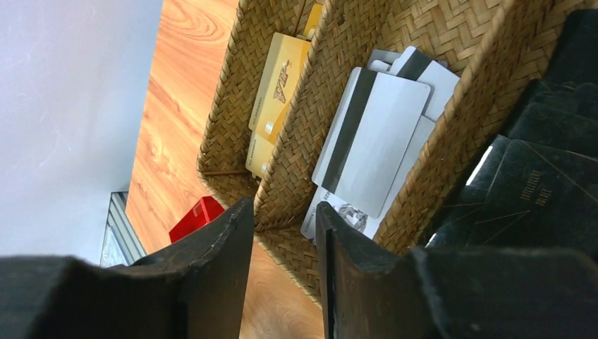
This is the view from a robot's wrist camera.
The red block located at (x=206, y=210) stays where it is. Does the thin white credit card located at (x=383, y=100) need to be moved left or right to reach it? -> left
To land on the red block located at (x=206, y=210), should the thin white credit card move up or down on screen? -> down
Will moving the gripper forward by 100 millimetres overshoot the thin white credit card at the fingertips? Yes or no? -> yes
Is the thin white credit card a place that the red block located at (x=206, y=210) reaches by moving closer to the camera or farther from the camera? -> closer
